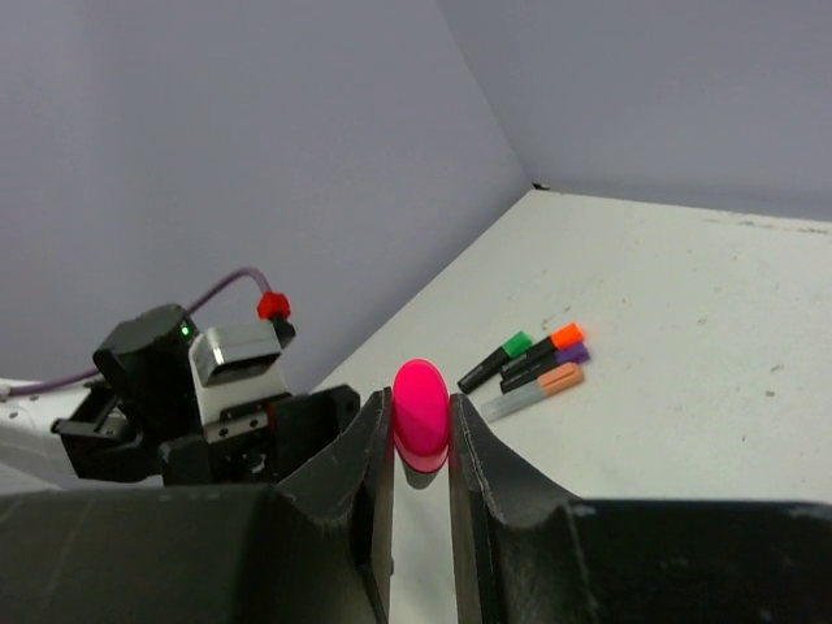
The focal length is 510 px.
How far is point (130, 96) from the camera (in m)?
0.672
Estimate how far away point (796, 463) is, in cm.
36.7
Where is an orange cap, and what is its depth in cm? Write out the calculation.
Pixel: (567, 376)
Edges: (541, 387), (581, 369)
Size in pixels = sqrt((581 - 541)^2 + (387 - 369)^2) = 44 px
Actual size ≈ 4.6 cm
Depth = focal length * actual size / size in pixels = 510 * 4.6 / 44 = 53.3 cm
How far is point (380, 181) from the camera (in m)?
0.856
